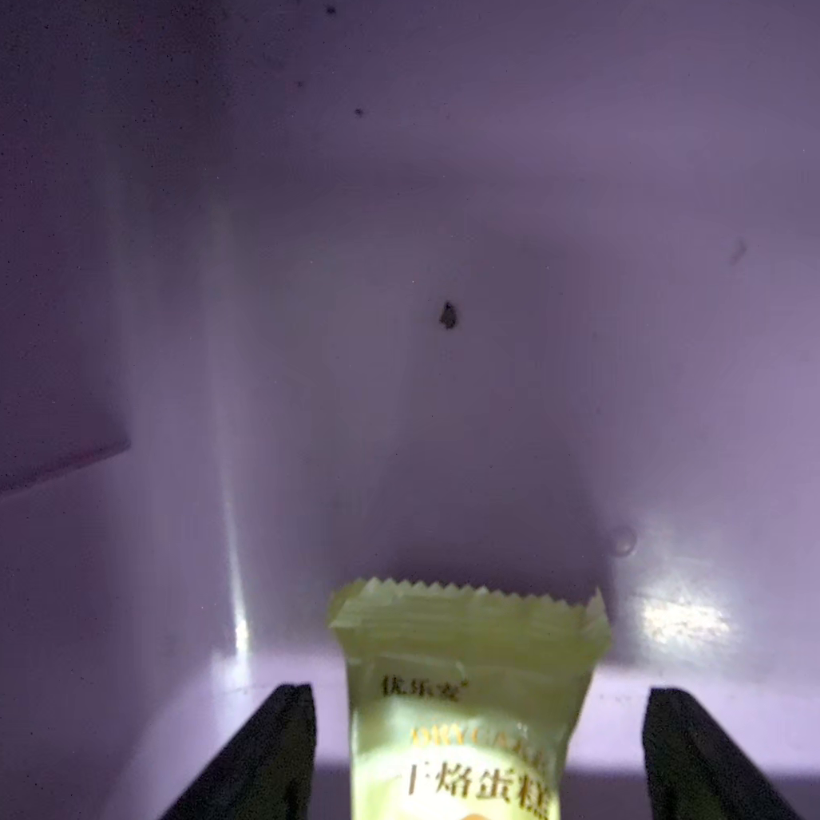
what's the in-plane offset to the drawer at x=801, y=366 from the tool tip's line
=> Right by 6.2 cm, up by 5.0 cm.
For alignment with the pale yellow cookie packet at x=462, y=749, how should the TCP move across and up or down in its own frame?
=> Left by 0.4 cm, down by 0.8 cm.
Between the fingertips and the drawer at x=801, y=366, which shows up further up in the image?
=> The drawer at x=801, y=366.
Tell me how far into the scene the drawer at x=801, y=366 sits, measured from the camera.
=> About 10.4 cm.
